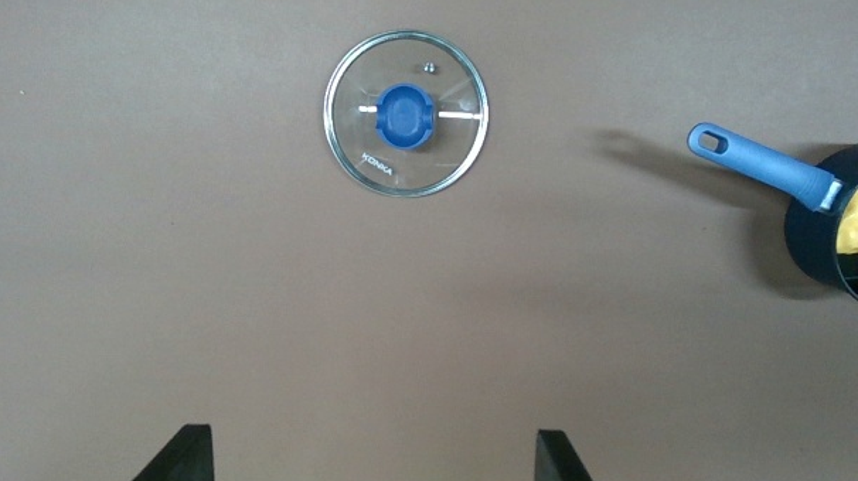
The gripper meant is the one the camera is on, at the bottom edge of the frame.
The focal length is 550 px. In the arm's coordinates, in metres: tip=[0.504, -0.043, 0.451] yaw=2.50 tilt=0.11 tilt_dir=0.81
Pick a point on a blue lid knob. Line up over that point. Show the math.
Blue lid knob: pixel (407, 112)
Going straight down, the gripper lands at: (405, 227)
Gap right in the picture ≈ 0.005 m
Gap up in the picture ≈ 0.121 m
Picture right, in the arm's axes = (cos(yaw), sin(yaw)) = (cos(2.50), sin(2.50)) = (-0.801, 0.598)
Picture up, in the arm's axes = (-sin(yaw), cos(yaw)) = (-0.598, -0.801)
Move = gap right × picture right + gap up × picture up = 0.005 × (-0.801, 0.598) + 0.121 × (-0.598, -0.801) = (-0.076, -0.094) m
New position = tip + move = (0.504, -0.043) + (-0.076, -0.094) = (0.428, -0.137) m
Distance to move = √((-0.076)² + (-0.094)²) = 0.121 m
Lined up before moving (within 0.02 m)? 0.121 ≥ 0.02, so no
